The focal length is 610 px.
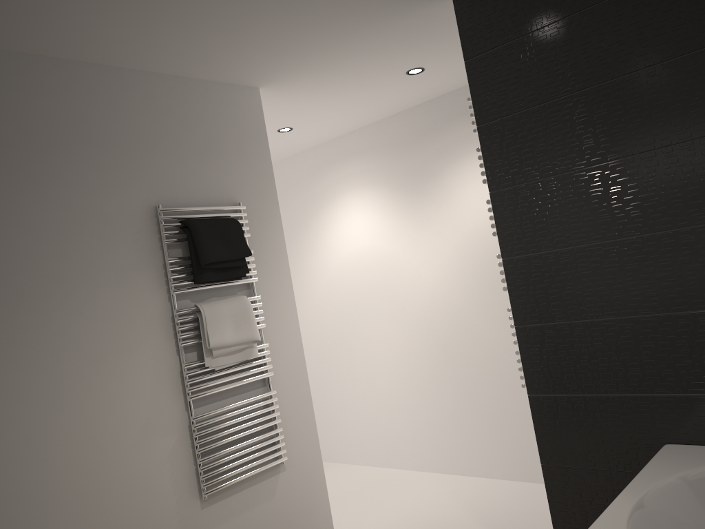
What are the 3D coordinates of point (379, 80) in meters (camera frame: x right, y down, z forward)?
(0.16, -0.94, 3.51)

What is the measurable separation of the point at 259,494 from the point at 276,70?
2049 mm

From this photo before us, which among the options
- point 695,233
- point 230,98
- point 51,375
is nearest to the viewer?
point 695,233

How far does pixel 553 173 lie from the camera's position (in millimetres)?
2335

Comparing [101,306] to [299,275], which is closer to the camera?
[101,306]

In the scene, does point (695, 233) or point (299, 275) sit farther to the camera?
point (299, 275)

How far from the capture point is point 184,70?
286cm

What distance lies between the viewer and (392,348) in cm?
447

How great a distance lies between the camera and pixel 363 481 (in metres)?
4.38

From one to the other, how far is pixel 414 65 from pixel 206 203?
4.53 ft

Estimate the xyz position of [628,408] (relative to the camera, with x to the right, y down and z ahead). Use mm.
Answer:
(1000, 596, 2213)

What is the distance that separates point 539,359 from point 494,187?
0.71 m

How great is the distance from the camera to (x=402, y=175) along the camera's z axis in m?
4.29

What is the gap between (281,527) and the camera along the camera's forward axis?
2901mm

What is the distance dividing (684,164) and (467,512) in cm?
238

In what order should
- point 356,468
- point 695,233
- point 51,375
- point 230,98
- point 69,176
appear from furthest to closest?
1. point 356,468
2. point 230,98
3. point 69,176
4. point 51,375
5. point 695,233

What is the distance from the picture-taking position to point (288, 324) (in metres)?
3.14

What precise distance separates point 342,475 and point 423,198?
217 centimetres

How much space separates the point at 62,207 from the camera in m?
2.41

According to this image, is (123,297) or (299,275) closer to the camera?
(123,297)

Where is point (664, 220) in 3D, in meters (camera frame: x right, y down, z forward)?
(1.07, -0.08, 2.09)

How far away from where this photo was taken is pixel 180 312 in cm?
265

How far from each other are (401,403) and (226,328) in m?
2.09
